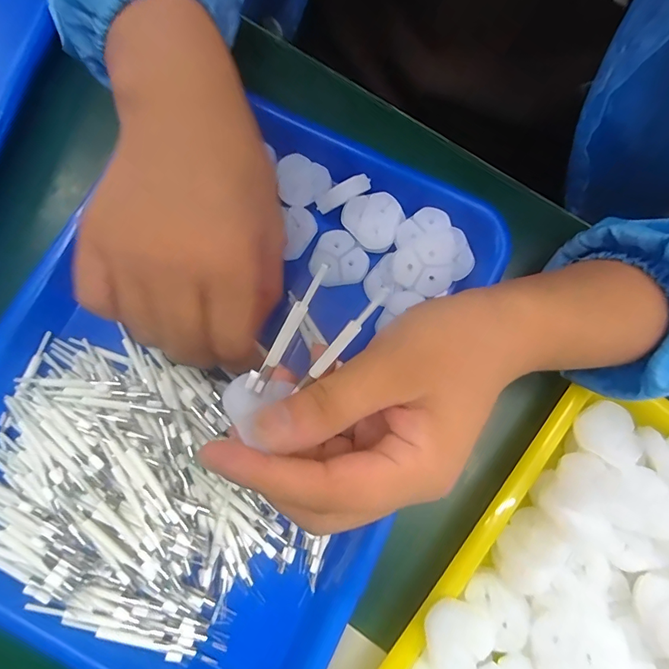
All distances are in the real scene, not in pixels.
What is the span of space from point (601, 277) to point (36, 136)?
373mm

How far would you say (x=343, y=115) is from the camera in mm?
319

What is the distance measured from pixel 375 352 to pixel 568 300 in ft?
0.328

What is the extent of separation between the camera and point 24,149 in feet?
0.991

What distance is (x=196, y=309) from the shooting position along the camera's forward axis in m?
0.199

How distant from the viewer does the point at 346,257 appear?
0.276 m

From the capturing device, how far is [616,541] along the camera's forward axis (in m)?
0.223

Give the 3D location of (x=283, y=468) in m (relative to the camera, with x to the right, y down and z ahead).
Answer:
(-0.019, 0.049, 0.158)

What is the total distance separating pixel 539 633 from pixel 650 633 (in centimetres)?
5.3

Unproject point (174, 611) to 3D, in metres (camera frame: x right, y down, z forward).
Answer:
(-0.086, 0.149, 0.231)

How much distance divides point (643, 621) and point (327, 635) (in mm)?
160

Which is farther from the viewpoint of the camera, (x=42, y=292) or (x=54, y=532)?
(x=42, y=292)

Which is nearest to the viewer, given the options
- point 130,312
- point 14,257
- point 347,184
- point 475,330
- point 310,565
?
point 475,330

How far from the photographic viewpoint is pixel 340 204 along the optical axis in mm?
273

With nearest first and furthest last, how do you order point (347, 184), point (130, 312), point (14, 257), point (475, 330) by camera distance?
1. point (475, 330)
2. point (130, 312)
3. point (347, 184)
4. point (14, 257)

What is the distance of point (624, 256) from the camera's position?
0.225 meters

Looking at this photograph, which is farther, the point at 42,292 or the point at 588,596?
the point at 42,292

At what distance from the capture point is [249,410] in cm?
17.3

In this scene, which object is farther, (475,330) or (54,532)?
(54,532)

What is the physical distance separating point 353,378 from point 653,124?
0.727 ft

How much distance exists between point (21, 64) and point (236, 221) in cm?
22.8

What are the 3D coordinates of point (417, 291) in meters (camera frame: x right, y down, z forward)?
(0.051, -0.027, 0.265)

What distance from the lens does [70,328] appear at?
0.271 metres
